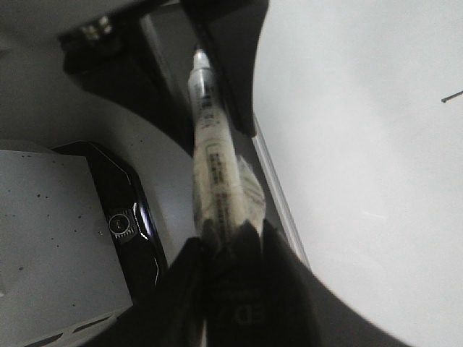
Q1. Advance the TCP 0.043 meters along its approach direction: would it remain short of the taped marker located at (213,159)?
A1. no

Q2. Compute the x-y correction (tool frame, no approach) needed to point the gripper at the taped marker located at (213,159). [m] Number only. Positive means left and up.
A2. +0.009, +0.027

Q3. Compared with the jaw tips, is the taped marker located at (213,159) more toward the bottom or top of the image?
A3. top

